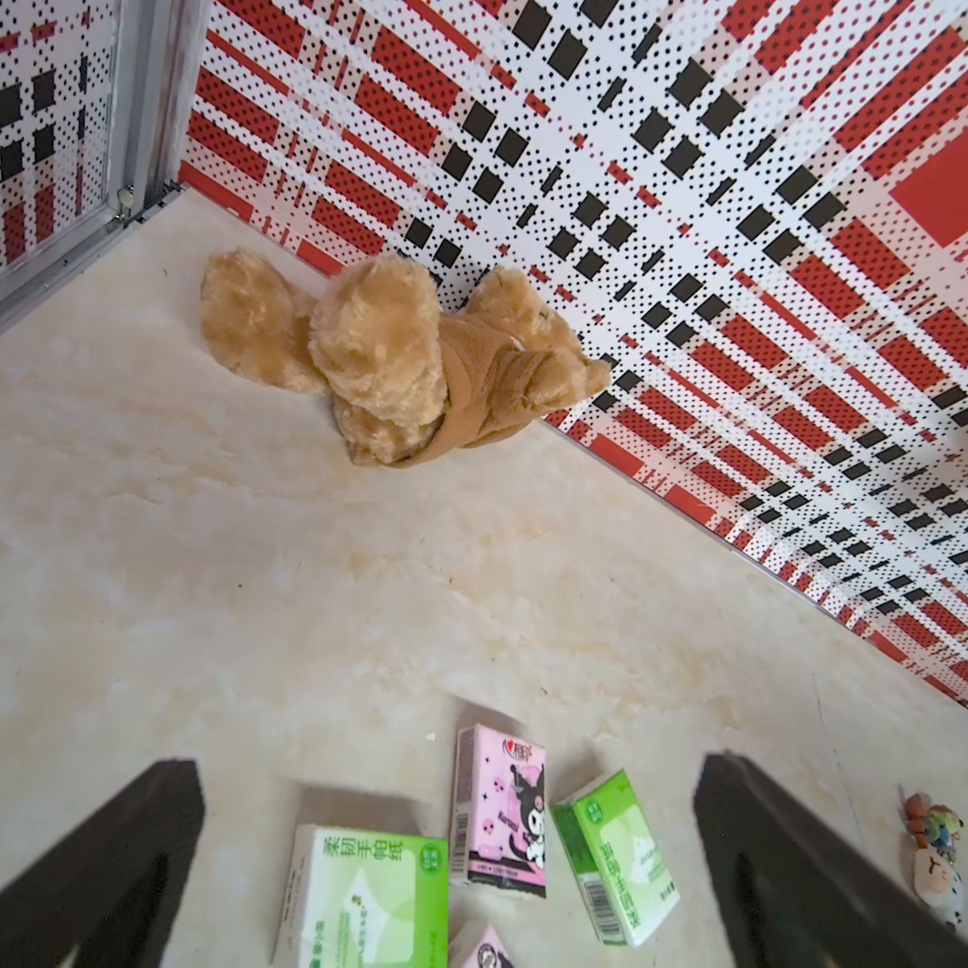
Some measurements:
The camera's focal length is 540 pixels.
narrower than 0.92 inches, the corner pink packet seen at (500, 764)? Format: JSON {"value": false}
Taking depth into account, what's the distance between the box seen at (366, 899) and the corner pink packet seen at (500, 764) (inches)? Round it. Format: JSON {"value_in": 4}
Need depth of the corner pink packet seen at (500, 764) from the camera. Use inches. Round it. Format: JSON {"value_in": 12}
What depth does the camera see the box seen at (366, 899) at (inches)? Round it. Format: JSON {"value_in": 10}
